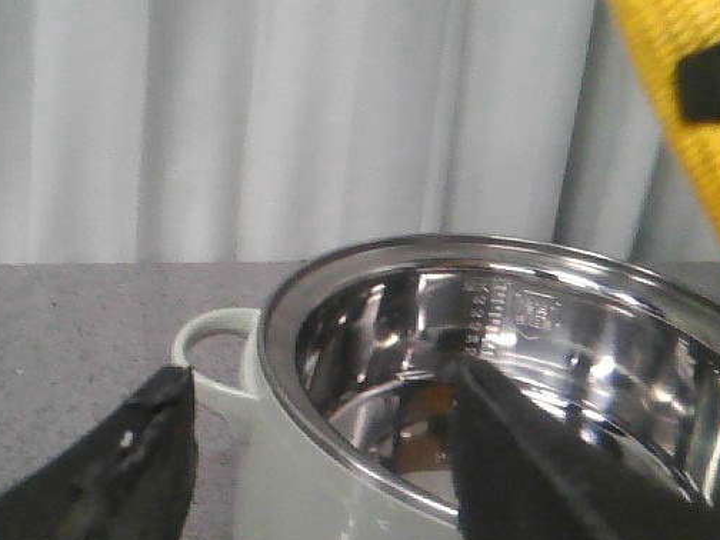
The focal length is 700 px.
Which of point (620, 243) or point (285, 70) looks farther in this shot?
point (620, 243)

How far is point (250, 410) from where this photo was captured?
287 mm

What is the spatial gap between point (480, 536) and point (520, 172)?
0.621 m

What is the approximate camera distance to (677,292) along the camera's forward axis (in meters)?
0.396

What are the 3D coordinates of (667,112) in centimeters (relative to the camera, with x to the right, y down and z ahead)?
(8.9, -4.6, 21.0)

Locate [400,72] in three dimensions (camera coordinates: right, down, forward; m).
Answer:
(0.036, -0.176, 0.624)

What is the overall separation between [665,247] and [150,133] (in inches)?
21.05

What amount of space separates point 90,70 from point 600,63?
0.456 meters

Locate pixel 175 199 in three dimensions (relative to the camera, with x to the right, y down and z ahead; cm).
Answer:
(-17.3, -6.6, 64.8)

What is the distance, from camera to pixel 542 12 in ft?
2.056

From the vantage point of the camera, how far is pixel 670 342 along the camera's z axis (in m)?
0.386

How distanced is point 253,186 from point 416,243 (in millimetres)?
279

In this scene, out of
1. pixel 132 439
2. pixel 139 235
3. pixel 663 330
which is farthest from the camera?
pixel 139 235

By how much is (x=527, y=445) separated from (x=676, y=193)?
2.361 ft

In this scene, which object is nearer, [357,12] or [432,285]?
[432,285]

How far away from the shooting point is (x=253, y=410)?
287mm

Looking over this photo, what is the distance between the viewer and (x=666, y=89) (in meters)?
0.210

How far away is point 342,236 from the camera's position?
691 mm

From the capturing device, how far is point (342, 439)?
25.0 centimetres

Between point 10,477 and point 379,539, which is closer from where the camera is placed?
point 379,539

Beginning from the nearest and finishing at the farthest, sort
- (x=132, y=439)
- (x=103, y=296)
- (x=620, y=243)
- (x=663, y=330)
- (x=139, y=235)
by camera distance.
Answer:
(x=132, y=439) → (x=663, y=330) → (x=103, y=296) → (x=139, y=235) → (x=620, y=243)

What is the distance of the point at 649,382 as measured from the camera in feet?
1.293
